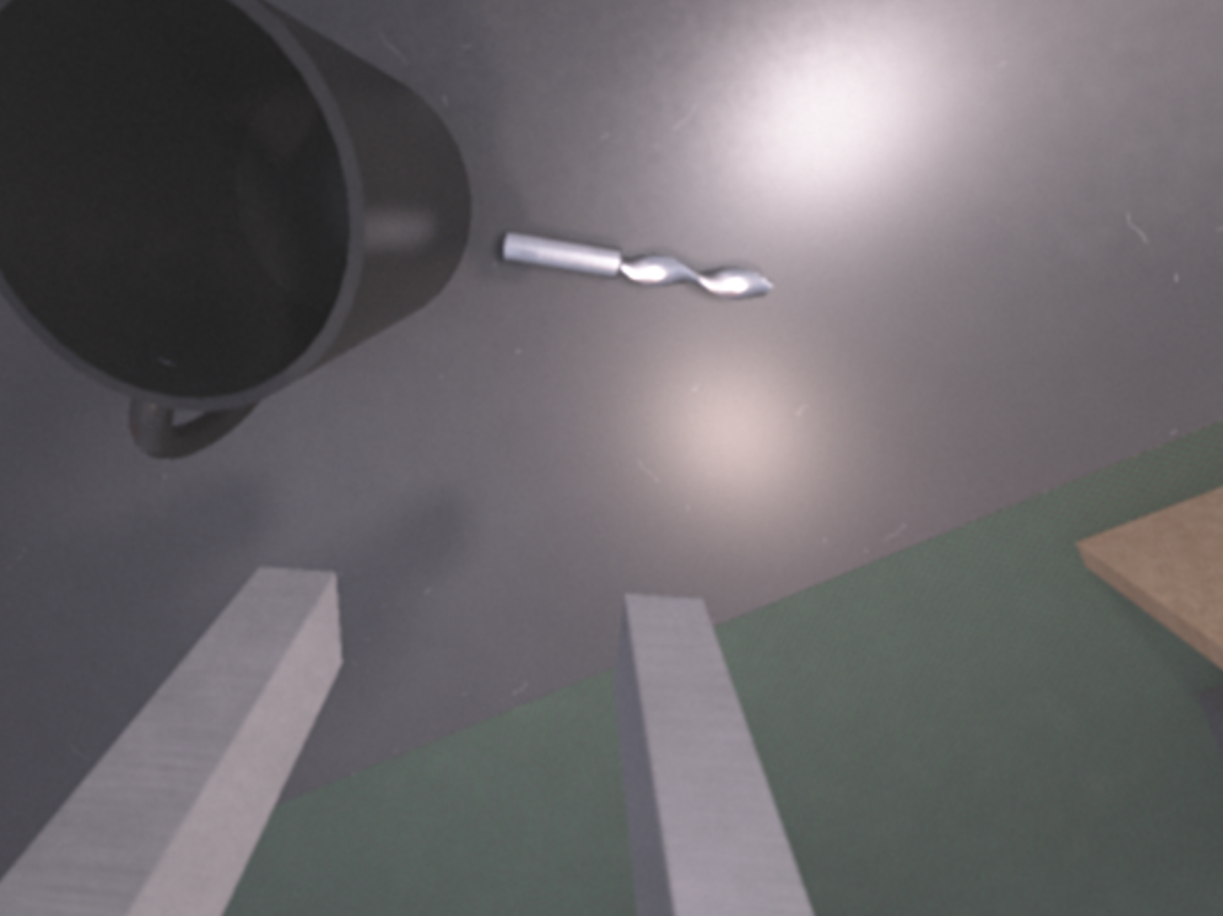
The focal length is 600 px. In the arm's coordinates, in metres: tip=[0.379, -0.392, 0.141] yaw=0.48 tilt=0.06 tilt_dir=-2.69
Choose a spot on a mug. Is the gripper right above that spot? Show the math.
Mug: pixel (192, 182)
Spot straight below the gripper: (544, 401)
Error right in the picture ≈ -0.114 m
Error up in the picture ≈ 0.072 m
Picture right, in the arm's axes = (cos(yaw), sin(yaw)) = (cos(0.48), sin(0.48)) = (0.887, 0.462)
Picture up, in the arm's axes = (-sin(yaw), cos(yaw)) = (-0.462, 0.887)
Move = error right × picture right + error up × picture up = -0.114 × (0.887, 0.462) + 0.072 × (-0.462, 0.887) = (-0.134, 0.011) m
Goal = tip + move = (0.379, -0.392) + (-0.134, 0.011) = (0.245, -0.381) m
Length of the move = √((-0.134)² + 0.011²) = 0.134 m
Lined up (within 0.02 m)? 0.134 ≥ 0.02, so no
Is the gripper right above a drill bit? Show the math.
Drill bit: pixel (637, 264)
Spot straight below the gripper: (544, 401)
Error right in the picture ≈ 0.030 m
Error up in the picture ≈ 0.055 m
Picture right, in the arm's axes = (cos(yaw), sin(yaw)) = (cos(0.48), sin(0.48)) = (0.887, 0.462)
Picture up, in the arm's axes = (-sin(yaw), cos(yaw)) = (-0.462, 0.887)
Move = error right × picture right + error up × picture up = 0.030 × (0.887, 0.462) + 0.055 × (-0.462, 0.887) = (0.001, 0.063) m
Goal = tip + move = (0.379, -0.392) + (0.001, 0.063) = (0.380, -0.329) m
Length of the move = √(0.001² + 0.063²) = 0.063 m
Lined up (within 0.02 m)? 0.063 ≥ 0.02, so no
